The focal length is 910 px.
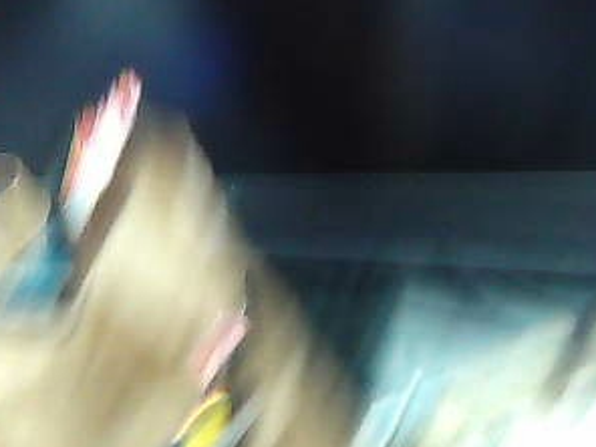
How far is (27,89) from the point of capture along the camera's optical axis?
22.97 inches

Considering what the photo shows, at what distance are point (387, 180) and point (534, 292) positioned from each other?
126 mm

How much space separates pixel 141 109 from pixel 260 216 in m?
0.103

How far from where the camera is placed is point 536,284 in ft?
1.948

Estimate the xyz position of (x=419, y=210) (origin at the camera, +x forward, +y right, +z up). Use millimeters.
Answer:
(580, 78, 8)

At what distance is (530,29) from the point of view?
0.495m

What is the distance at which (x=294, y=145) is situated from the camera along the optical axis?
0.570 m

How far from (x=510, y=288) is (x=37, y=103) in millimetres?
326

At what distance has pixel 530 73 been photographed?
0.510m

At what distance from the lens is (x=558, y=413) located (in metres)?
0.503

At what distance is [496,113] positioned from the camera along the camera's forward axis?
52.9cm

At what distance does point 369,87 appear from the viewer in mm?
537

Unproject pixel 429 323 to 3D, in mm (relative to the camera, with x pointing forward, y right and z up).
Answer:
(607, 88, -66)

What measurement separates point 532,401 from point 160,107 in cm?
28.3

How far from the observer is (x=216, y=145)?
581mm

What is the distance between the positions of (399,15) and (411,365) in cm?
22.1

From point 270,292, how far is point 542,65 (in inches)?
9.76

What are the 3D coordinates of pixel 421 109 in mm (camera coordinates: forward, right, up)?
(538, 74, 68)
